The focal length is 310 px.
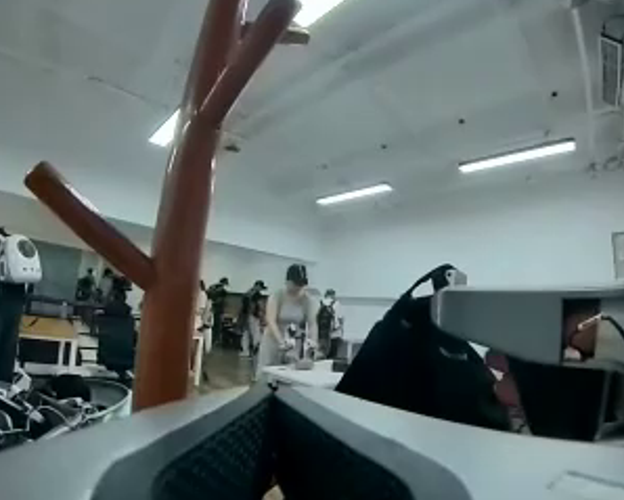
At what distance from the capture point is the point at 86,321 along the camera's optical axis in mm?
3655

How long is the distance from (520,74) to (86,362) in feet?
18.76

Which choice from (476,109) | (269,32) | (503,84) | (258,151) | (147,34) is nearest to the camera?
(269,32)

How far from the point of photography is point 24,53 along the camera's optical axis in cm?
224.3

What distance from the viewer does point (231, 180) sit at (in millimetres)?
4989

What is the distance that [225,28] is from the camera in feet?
0.66

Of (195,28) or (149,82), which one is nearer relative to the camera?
(195,28)

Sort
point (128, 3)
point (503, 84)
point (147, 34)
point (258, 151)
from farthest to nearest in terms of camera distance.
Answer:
point (258, 151) → point (503, 84) → point (147, 34) → point (128, 3)

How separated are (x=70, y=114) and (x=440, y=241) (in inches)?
221.36

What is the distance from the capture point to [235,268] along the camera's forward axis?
570.9 centimetres

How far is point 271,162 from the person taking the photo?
483.0cm

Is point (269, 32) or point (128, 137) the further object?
point (128, 137)

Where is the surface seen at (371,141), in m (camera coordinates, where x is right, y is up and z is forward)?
(0.812, 1.444, 4.068)

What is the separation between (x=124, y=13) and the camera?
6.935 ft

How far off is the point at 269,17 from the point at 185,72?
11.725 feet

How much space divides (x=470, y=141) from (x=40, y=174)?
176.42 inches

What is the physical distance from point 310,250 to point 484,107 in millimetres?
3942

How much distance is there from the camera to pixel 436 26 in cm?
226.8

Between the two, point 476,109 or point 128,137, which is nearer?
point 476,109

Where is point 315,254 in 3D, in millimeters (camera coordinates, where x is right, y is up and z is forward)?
(65, -83, 6242)

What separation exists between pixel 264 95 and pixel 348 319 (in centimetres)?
384.5

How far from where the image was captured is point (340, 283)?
5.71 m

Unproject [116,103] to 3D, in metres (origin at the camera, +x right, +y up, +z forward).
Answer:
(-2.425, 1.846, 3.273)
